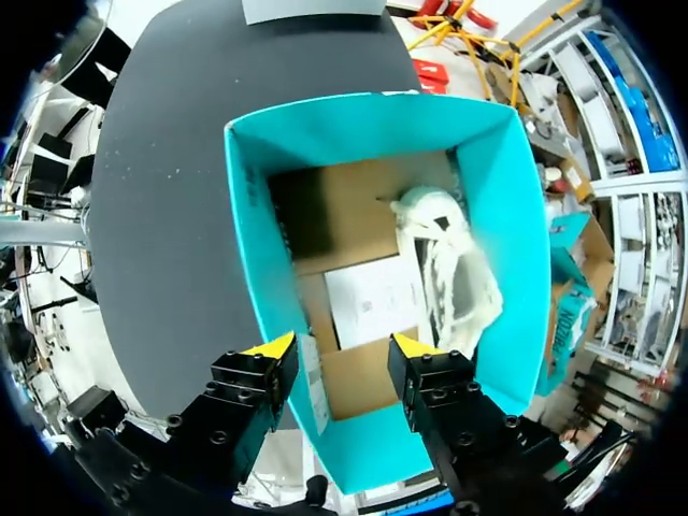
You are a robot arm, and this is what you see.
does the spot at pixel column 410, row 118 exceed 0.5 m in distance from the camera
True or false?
false
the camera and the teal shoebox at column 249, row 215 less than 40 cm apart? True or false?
true
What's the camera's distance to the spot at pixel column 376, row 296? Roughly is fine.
31 cm
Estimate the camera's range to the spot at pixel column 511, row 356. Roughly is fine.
23 cm
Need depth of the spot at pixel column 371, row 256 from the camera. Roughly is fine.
30 cm
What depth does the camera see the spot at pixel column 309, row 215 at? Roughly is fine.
29 cm
